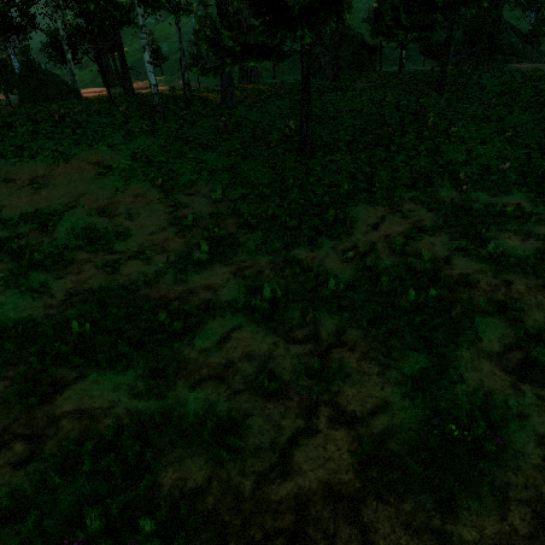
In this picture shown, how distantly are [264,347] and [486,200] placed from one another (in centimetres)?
1059

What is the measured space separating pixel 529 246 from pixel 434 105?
46.1 ft

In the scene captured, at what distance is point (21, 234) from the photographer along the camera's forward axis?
41.0 ft

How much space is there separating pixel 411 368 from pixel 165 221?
9.41 metres

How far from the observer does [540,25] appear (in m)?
32.0

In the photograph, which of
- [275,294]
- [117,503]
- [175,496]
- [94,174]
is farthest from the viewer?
[94,174]

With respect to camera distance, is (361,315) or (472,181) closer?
(361,315)

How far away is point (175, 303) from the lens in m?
9.27

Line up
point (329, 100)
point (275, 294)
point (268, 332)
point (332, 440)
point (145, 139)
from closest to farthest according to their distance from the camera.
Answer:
point (332, 440) < point (268, 332) < point (275, 294) < point (145, 139) < point (329, 100)

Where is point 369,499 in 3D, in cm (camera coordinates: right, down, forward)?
(125, 295, 484)

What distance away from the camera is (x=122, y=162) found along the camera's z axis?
52.1 feet

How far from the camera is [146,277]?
408 inches

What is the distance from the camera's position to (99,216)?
44.0ft

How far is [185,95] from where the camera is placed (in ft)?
75.6

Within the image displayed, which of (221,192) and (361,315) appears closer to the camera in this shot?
(361,315)

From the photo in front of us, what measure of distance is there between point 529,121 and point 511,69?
32.7 ft

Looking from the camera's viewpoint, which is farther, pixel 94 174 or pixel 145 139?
pixel 145 139

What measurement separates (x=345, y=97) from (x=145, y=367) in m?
20.1

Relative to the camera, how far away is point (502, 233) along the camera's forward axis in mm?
11064

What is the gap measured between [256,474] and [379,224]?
913 cm

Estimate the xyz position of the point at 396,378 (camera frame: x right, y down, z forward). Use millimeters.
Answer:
(2149, 1846, 6590)

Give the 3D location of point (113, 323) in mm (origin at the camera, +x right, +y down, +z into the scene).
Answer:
(-3574, 1175, 8728)

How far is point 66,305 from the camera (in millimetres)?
9530
